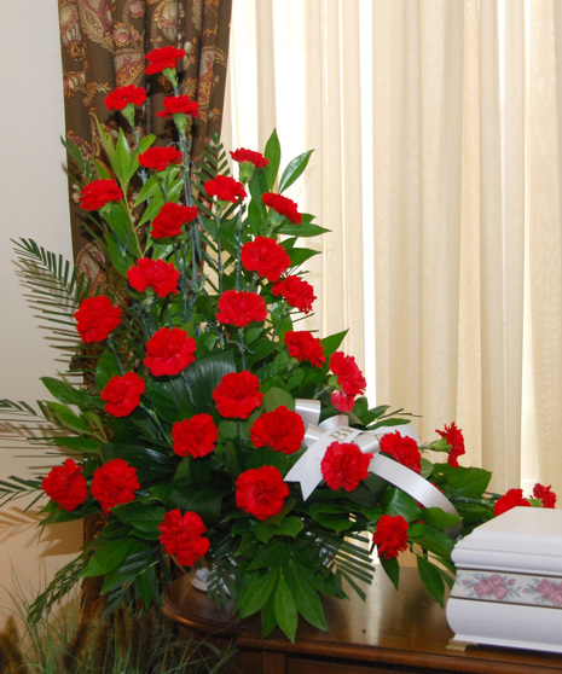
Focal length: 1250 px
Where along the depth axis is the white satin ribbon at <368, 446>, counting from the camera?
Depth: 173.4 centimeters.
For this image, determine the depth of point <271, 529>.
Estimated at 162.1 centimeters.
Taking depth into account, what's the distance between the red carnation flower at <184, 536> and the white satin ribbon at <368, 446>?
The distance is about 29.5 centimeters.
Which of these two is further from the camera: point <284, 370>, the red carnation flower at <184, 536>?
I'd go with point <284, 370>.
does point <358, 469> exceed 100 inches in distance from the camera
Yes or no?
No
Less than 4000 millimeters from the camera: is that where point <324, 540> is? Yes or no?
Yes
